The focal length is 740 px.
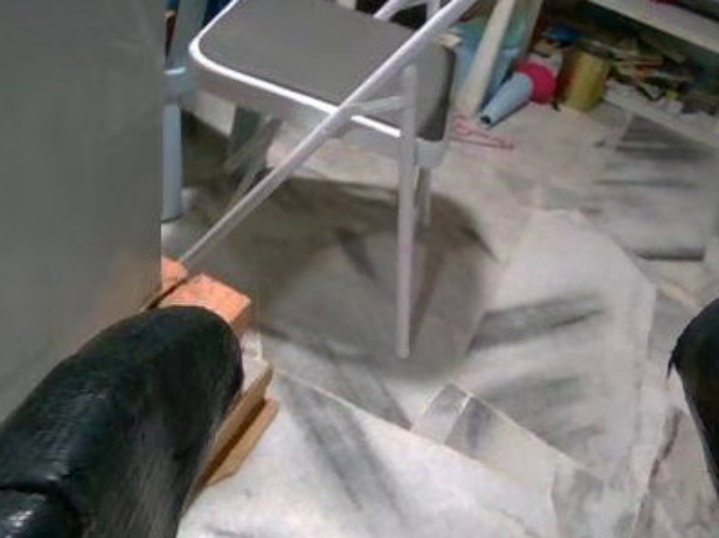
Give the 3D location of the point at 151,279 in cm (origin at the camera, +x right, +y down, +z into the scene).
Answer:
(-23.7, 1.4, 85.3)

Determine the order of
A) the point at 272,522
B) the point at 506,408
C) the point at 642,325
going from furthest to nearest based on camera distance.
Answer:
the point at 642,325 > the point at 506,408 > the point at 272,522

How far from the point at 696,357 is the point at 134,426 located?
0.234 feet

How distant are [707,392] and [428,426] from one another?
3.363 ft

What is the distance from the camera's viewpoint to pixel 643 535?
1021 millimetres

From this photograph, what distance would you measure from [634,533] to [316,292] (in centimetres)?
62.8

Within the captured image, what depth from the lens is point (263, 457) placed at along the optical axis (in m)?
0.994

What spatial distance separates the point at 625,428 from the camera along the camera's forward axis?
1172 mm

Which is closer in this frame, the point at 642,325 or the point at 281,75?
the point at 281,75

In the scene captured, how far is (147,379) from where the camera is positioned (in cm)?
7.7

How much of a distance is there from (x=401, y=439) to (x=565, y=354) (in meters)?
0.387

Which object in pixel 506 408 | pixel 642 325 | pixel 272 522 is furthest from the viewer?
pixel 642 325

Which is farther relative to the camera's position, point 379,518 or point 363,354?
point 363,354

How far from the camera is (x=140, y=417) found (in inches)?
2.89

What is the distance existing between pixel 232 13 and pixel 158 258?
1.504 feet

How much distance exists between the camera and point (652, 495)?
1078 millimetres

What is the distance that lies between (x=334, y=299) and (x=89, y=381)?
3.897 ft

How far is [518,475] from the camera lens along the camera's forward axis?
1056 mm

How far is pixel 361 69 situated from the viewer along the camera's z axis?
1073mm

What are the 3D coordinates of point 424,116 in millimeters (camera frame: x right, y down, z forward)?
(88, -202, 988)

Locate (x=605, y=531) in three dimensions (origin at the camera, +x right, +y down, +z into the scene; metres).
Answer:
(0.350, 0.373, 1.010)

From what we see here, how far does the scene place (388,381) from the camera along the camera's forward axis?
114.4 cm
